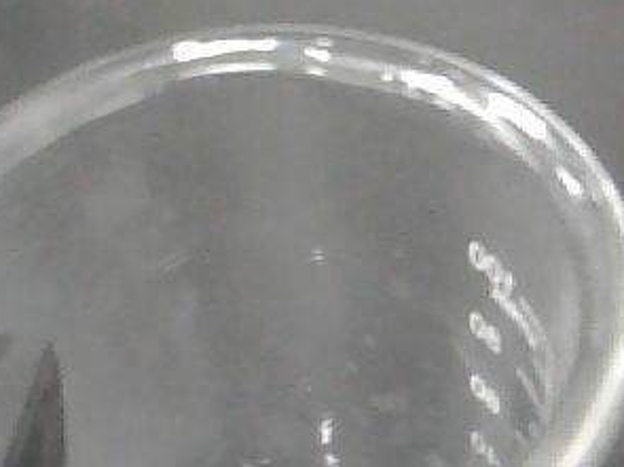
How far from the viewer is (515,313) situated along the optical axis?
4.33 inches

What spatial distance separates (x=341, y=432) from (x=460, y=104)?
5.1 centimetres

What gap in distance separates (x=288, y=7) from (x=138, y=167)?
23.1cm

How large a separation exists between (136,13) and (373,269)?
24.7 centimetres

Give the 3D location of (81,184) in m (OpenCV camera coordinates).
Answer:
(-0.025, -0.005, 0.112)

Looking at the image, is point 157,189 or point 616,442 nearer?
point 616,442

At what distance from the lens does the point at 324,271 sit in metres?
0.126

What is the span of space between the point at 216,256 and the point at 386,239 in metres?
0.021

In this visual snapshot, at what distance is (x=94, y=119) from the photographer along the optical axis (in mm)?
109

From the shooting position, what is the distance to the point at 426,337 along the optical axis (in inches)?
4.84

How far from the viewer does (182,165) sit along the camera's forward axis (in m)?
0.114

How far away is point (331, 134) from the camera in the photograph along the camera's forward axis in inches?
4.47

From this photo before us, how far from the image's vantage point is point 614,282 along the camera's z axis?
9.1cm

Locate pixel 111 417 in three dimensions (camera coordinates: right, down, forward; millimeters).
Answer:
(-24, 21, 125)

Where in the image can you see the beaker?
[252,356]

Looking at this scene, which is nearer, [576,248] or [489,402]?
[576,248]

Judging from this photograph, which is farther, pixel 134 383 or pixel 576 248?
pixel 134 383

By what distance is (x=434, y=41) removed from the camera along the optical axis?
0.307m
